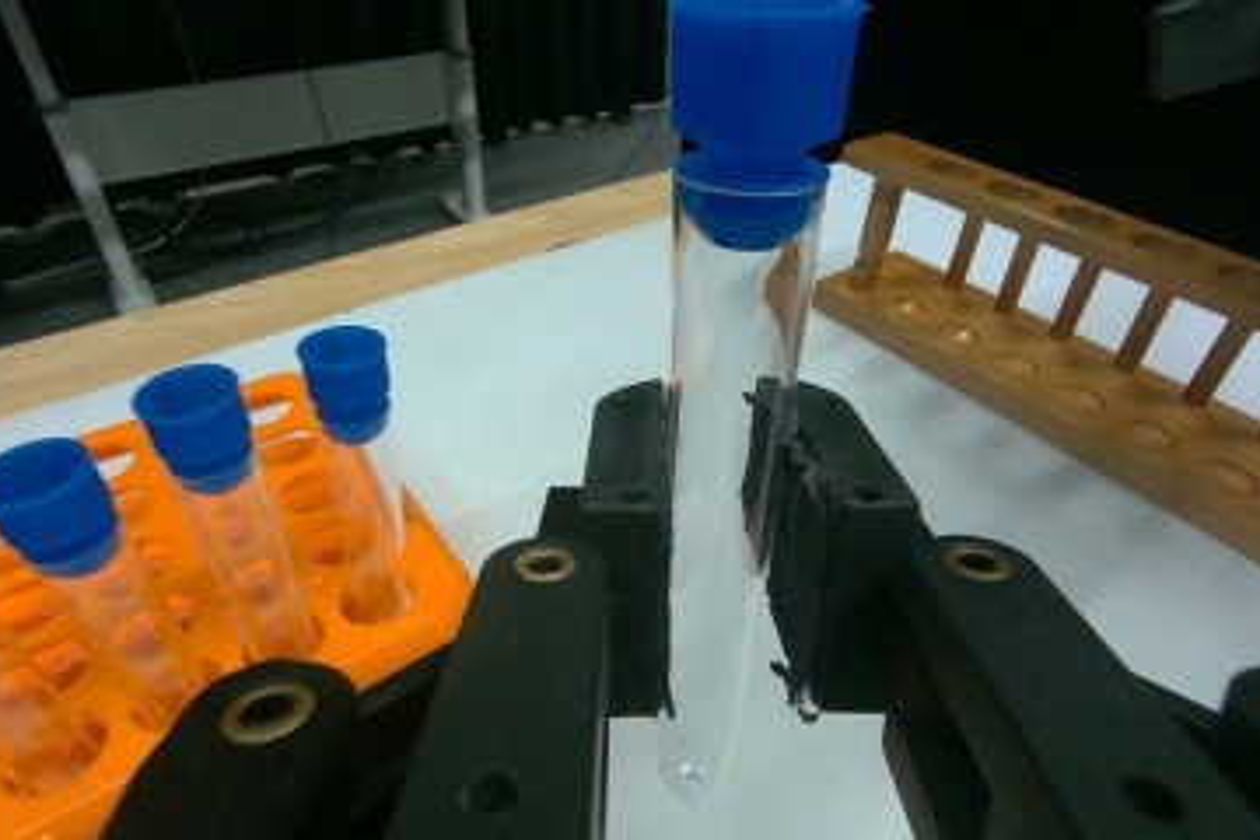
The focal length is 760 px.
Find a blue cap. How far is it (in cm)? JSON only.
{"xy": [40, 491], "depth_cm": 11.4}
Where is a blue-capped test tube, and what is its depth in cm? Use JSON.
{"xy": [187, 400], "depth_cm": 12.5}
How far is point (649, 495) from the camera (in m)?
0.078
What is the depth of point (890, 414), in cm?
32.7
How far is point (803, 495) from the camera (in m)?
0.080
